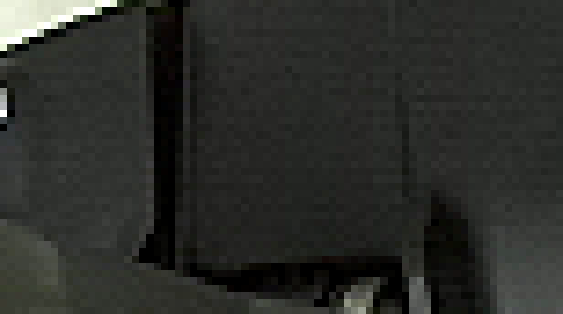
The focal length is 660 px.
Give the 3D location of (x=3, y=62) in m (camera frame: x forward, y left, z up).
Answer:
(0.576, 0.247, 0.085)

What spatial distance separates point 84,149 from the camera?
1.715 ft

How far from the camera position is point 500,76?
0.388 metres

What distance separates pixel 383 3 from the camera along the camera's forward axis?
468 millimetres

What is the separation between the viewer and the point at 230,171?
1.651 feet

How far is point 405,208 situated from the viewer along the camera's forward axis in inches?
16.63

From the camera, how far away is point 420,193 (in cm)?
39.1

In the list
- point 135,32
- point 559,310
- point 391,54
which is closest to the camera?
point 559,310

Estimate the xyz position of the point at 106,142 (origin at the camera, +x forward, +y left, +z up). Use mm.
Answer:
(514, 138, 11)

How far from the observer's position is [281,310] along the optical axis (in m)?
0.304

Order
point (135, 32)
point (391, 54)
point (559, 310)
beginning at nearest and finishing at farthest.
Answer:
point (559, 310), point (391, 54), point (135, 32)

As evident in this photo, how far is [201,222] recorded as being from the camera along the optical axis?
50.4 cm

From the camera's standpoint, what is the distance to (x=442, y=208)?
0.385 meters

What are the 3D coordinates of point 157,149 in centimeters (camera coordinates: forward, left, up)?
(49.9, 9.5, 0.5)

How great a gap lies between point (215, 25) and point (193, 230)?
0.551 feet

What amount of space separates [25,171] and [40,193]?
0.027 metres

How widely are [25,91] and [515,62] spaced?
0.393m

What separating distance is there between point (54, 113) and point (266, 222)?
0.682 ft

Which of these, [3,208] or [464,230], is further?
[3,208]

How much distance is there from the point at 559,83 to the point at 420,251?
12.0cm

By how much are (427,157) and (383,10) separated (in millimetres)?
126

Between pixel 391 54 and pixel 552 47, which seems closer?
pixel 552 47
